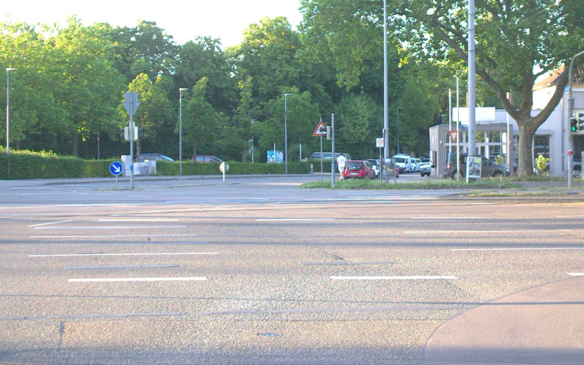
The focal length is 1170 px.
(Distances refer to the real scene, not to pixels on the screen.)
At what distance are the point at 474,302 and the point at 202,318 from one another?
3045 millimetres

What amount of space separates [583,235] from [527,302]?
26.1ft

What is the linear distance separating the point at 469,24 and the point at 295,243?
43477mm

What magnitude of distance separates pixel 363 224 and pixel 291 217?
1.86m

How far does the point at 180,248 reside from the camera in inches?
680

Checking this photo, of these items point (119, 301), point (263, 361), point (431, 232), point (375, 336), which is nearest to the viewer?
point (263, 361)

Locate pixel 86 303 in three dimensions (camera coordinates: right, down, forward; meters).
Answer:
(-2.05, 1.19, 11.61)

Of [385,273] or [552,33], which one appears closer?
[385,273]

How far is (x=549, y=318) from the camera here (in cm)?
1091

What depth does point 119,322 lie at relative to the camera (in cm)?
1039

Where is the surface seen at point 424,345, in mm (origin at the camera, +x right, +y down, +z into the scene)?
(1060, 1296, 9387)

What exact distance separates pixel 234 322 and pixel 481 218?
13.1 metres

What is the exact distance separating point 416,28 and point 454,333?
1770 inches

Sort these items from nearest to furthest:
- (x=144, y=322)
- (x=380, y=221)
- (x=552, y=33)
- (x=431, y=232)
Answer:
(x=144, y=322) < (x=431, y=232) < (x=380, y=221) < (x=552, y=33)

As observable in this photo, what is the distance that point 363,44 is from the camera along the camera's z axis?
200ft

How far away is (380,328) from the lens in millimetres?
10230

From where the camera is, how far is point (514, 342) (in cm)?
952

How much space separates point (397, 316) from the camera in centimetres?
1110

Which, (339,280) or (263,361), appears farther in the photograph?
(339,280)

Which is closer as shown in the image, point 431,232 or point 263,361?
point 263,361

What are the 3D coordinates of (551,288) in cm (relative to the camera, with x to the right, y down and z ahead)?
(289, 118, 1310)

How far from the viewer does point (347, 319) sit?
35.1 ft

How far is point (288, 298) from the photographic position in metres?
12.2
